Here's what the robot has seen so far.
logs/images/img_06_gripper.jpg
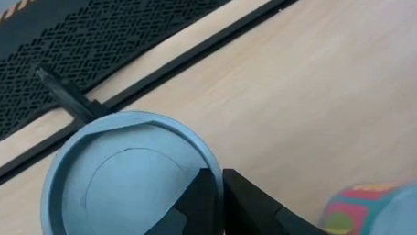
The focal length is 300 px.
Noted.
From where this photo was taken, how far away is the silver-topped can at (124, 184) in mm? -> Approximately 109 millimetres.
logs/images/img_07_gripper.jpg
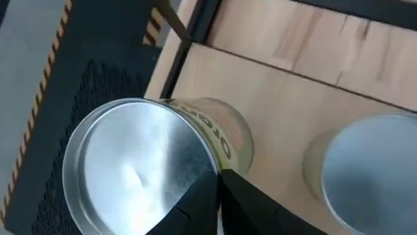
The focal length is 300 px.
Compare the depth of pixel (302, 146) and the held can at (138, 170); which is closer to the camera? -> The held can at (138, 170), by the look of it.
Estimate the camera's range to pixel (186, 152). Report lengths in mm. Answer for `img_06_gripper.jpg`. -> Roughly 110 millimetres.
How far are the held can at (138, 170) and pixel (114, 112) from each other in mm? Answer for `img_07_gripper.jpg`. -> Around 27 millimetres, point to point.
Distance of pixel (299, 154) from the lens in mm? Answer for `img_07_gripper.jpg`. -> The camera is 248 millimetres from pixel (299, 154).
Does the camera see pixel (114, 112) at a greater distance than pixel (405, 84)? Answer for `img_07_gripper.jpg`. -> No.
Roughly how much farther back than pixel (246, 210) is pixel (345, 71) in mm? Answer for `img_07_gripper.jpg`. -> 217 millimetres behind.
